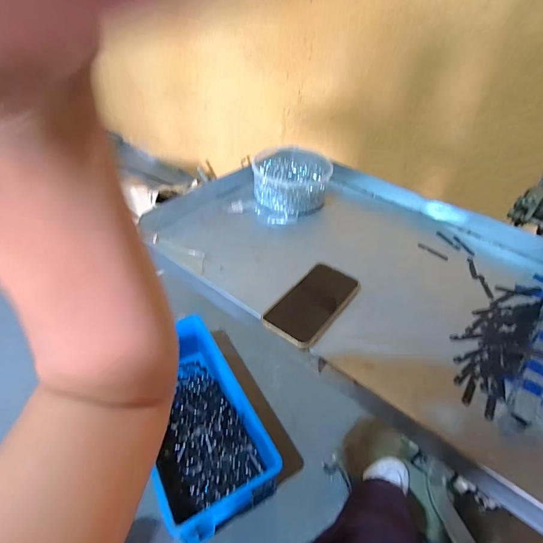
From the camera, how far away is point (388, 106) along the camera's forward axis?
129.6 cm

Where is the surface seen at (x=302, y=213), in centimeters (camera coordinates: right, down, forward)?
(5.7, -10.6, 64.6)

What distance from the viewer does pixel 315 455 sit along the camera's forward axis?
1115 mm

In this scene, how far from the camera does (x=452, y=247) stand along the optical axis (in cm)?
59.6

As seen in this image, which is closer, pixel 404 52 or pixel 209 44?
pixel 404 52

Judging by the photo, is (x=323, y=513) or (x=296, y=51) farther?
(x=296, y=51)

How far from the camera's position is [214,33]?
162.6cm

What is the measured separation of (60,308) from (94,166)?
6.2 cm

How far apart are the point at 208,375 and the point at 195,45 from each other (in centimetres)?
154.1

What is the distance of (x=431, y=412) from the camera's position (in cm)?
37.6

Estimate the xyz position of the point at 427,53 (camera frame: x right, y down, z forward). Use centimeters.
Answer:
(49.7, -69.8, 113.2)

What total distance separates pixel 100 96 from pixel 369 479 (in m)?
2.448

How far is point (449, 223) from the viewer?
64.4 cm

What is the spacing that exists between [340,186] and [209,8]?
137.2 centimetres

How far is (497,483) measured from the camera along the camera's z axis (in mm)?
336

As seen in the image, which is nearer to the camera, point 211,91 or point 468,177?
point 468,177

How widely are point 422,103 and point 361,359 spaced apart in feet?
3.704

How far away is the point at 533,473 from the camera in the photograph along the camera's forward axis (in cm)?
33.7

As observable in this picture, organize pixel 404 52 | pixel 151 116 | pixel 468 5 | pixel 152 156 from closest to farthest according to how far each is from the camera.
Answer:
pixel 468 5 → pixel 404 52 → pixel 151 116 → pixel 152 156

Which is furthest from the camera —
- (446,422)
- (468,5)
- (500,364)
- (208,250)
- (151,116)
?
(151,116)

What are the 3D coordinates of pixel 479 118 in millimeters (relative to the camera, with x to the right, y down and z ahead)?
(669, -492, 1137)

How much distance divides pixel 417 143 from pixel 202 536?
1.405 m

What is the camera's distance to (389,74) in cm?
124.4
